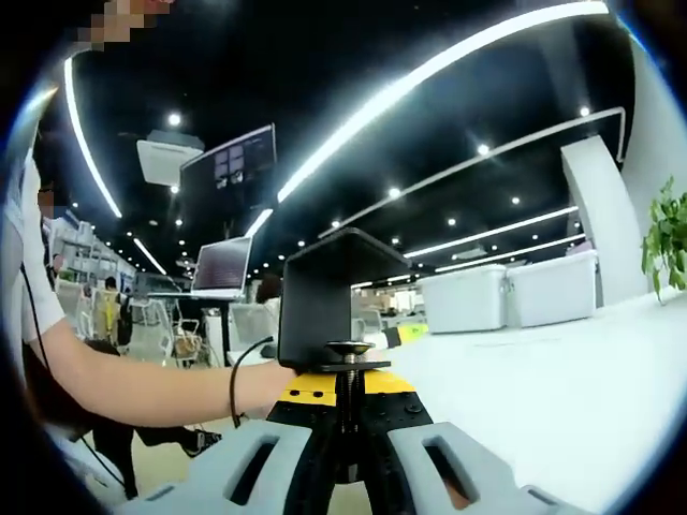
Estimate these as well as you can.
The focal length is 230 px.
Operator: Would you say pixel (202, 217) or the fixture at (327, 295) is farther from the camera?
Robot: I'd go with pixel (202, 217).
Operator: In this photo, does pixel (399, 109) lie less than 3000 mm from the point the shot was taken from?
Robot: Yes.
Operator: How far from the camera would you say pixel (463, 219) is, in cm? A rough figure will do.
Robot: Pixel (463, 219) sits about 449 cm away.
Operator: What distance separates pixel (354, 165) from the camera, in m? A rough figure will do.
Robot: Estimated at 3.16 m.
